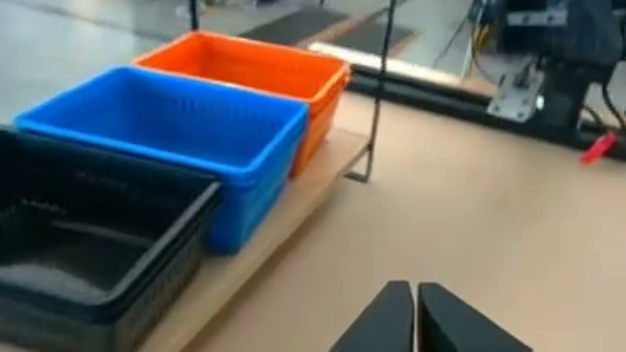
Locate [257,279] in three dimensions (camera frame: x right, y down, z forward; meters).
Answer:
(-0.045, 0.085, 0.450)

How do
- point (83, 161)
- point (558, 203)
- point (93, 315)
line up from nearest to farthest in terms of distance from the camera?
point (93, 315) → point (83, 161) → point (558, 203)

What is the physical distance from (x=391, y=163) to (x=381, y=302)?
570 millimetres

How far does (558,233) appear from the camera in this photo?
1.795ft

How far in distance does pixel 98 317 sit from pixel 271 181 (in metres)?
0.17

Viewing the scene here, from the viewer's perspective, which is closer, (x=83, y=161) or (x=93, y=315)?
(x=93, y=315)

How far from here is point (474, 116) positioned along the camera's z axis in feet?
2.52

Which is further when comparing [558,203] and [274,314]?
[558,203]

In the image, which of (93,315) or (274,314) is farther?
(274,314)

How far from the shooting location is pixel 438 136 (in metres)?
0.74

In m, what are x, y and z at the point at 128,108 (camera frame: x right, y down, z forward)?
(-0.162, -0.059, 0.502)

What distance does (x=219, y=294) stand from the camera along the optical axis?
0.36 meters

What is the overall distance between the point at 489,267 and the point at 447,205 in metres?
0.11

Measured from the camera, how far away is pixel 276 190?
44.4 centimetres

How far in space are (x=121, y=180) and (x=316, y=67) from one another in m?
0.26

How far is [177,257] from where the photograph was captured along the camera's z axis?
0.32 meters

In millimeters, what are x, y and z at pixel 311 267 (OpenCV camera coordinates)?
(-1, 80, 470)

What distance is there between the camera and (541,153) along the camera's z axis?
70.7 cm

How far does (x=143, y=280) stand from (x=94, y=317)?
2.8 cm

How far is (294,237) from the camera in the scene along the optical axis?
0.51m

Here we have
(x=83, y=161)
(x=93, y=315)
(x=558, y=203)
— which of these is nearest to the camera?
(x=93, y=315)

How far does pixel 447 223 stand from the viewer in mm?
547

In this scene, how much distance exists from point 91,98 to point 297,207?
0.19 meters
